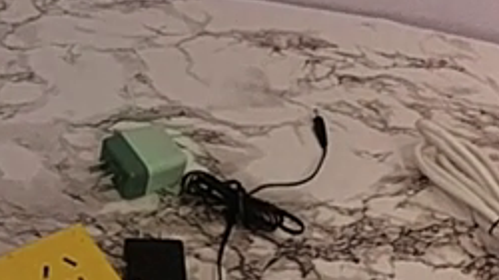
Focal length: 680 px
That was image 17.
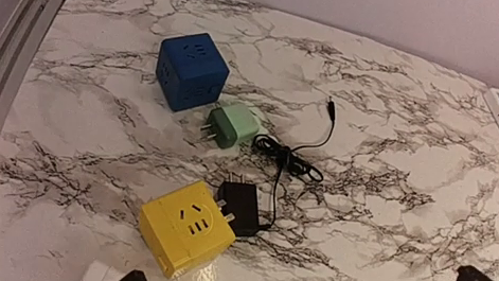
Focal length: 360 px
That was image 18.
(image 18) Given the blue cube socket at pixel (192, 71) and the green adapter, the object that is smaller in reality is the green adapter.
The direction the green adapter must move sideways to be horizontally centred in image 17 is right.
